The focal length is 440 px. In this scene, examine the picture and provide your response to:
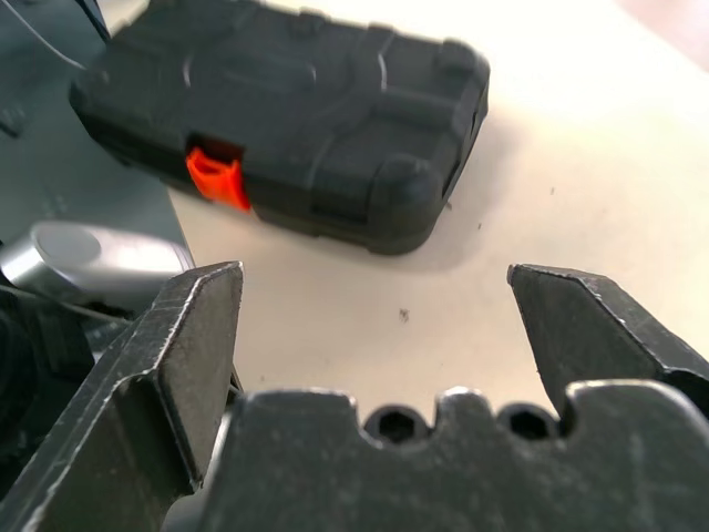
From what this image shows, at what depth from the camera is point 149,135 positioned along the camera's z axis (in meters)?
0.243

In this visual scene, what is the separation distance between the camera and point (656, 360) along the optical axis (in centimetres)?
5.9

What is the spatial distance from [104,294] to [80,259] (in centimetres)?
4.0

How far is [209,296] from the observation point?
7.9cm

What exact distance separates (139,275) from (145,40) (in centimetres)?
26.0

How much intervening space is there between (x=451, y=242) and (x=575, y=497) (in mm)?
212

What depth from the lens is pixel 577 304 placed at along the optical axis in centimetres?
7.5

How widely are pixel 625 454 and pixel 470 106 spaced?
225mm

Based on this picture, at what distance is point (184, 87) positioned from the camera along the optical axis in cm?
25.3

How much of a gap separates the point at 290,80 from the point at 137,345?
0.736 feet

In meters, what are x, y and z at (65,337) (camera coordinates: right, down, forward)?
(-0.234, 0.058, 0.362)

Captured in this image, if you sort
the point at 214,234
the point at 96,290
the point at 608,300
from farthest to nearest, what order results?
the point at 96,290, the point at 214,234, the point at 608,300

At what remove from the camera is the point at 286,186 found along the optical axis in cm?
22.6

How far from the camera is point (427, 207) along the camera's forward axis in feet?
0.727

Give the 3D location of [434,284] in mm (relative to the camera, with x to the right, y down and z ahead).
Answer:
(47, 9, 238)

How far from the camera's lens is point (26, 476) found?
53mm

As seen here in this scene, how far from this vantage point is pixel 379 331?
22.7cm

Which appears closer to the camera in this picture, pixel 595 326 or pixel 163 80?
pixel 595 326

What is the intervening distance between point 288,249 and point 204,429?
18.8 centimetres

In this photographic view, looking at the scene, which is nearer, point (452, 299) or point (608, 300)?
point (608, 300)

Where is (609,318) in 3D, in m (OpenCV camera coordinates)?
(0.040, 0.008, 0.066)

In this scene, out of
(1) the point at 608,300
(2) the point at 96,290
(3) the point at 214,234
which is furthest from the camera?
(2) the point at 96,290

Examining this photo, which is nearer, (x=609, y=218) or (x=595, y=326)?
(x=595, y=326)
